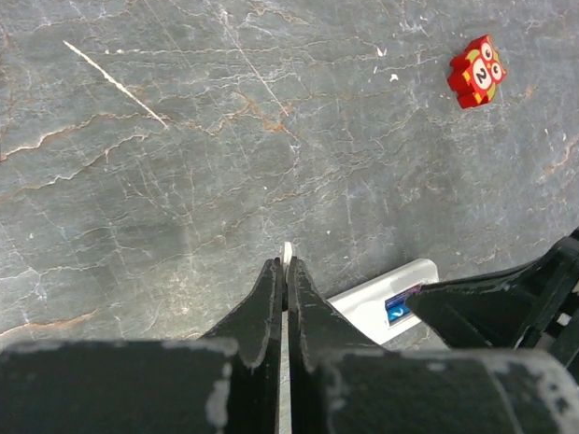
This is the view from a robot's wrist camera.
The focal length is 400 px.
### What's the camera depth reading for pixel (125,97)? No need to be exact.
Depth: 23 cm.

### How far from pixel (431,112) is pixel (125,97)? No need to be exact.
27 cm or so.

### Would you say pixel (431,112) lies more than 20 cm from where the camera is? (yes/no)
yes

### From the camera's point of view, is pixel (231,211) or pixel (346,27) farther away?
Pixel (346,27) is further.

